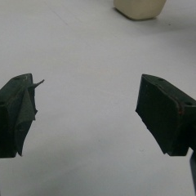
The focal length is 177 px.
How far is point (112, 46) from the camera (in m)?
0.263
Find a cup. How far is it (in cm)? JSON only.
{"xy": [140, 8], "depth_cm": 31.6}
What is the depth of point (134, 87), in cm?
20.5
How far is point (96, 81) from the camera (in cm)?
20.5
